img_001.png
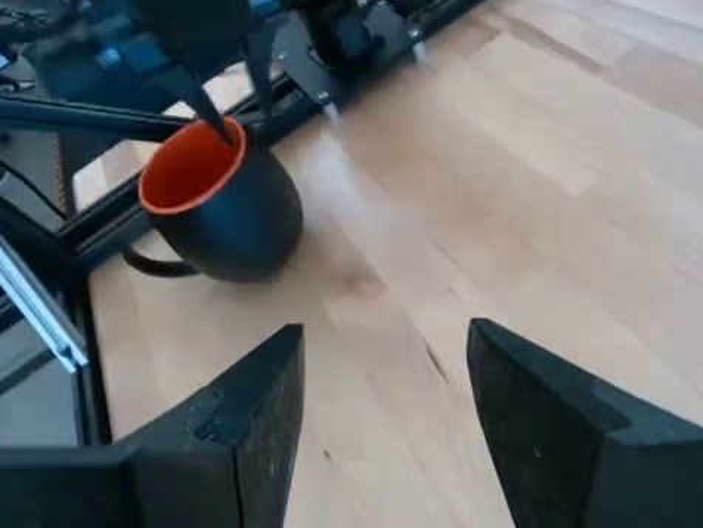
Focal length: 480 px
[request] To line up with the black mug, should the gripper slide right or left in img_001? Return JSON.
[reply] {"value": "left"}
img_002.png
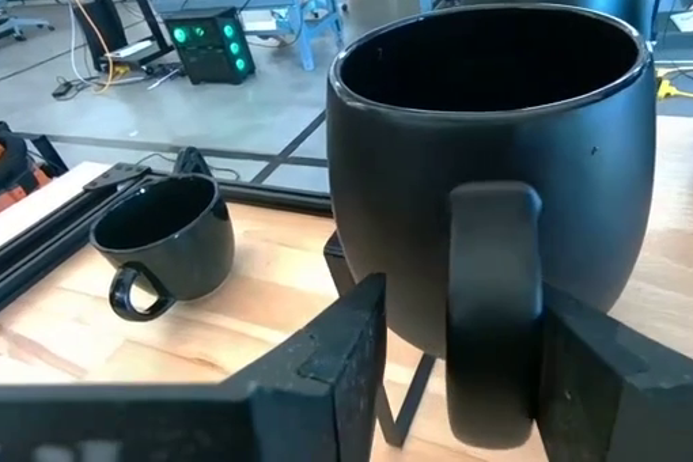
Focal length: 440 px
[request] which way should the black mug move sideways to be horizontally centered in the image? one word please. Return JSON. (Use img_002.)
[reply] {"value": "right"}
